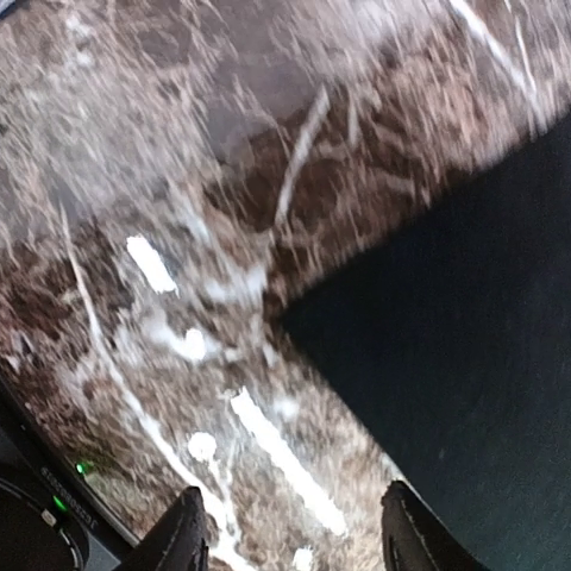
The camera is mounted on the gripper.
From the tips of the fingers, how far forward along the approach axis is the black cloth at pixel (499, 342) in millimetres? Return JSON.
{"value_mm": 44}

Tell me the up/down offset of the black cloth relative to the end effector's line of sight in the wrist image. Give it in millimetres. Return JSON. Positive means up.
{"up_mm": 19}

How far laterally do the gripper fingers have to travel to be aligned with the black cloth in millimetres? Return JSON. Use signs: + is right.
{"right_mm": 70}

